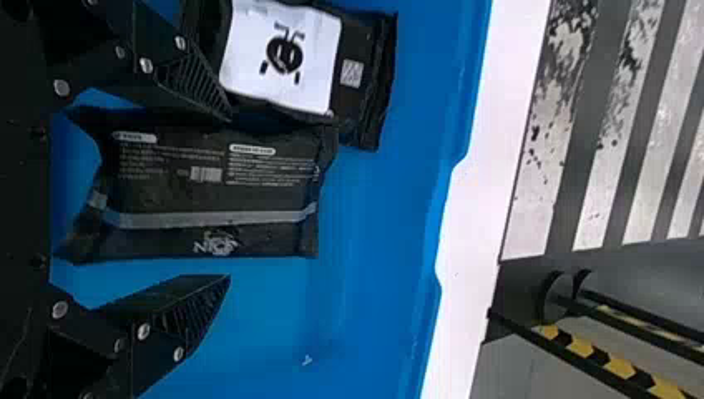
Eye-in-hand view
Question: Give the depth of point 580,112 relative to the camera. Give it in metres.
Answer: 1.89

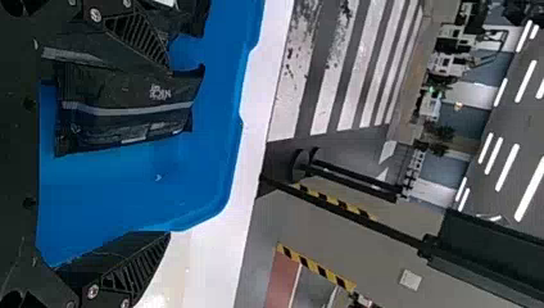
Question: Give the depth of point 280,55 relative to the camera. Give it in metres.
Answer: 0.48

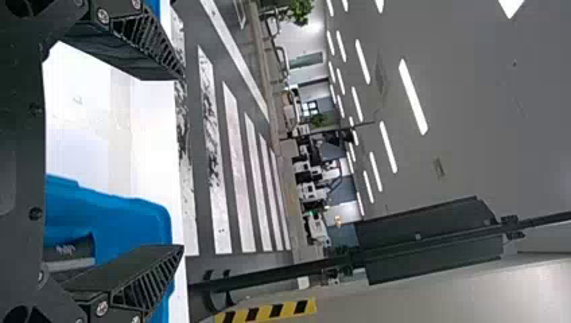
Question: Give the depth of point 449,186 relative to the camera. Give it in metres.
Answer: 4.05

